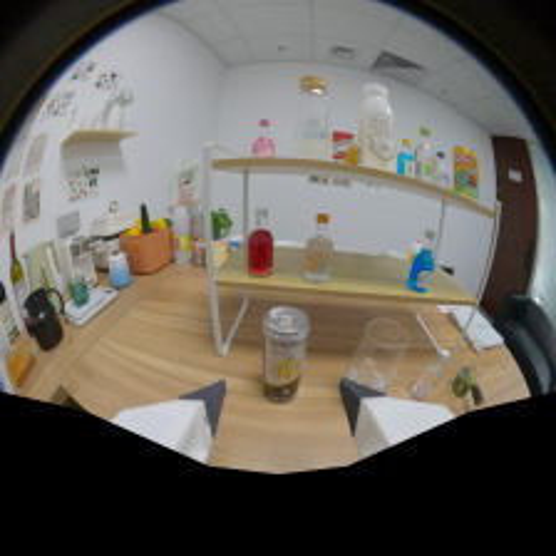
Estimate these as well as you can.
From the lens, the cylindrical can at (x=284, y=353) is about 239 mm away.
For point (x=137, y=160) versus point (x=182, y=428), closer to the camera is point (x=182, y=428).
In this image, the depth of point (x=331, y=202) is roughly 1939 mm.
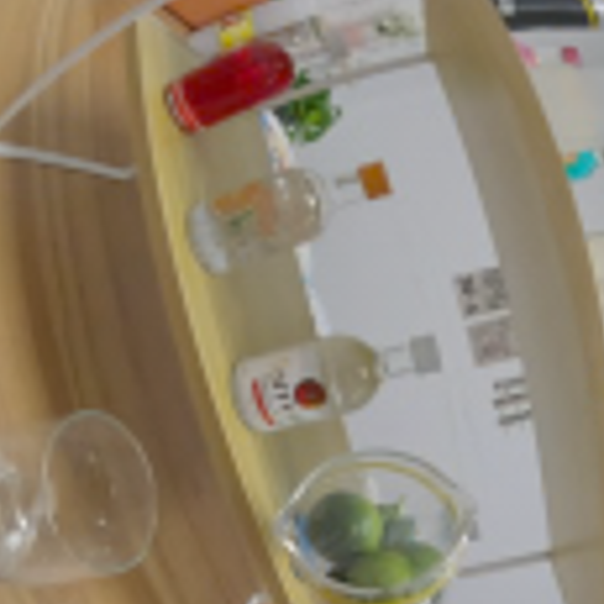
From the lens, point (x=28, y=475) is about 129 mm away.
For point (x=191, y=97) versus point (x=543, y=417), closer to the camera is point (x=191, y=97).
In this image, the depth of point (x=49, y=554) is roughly 125 mm.
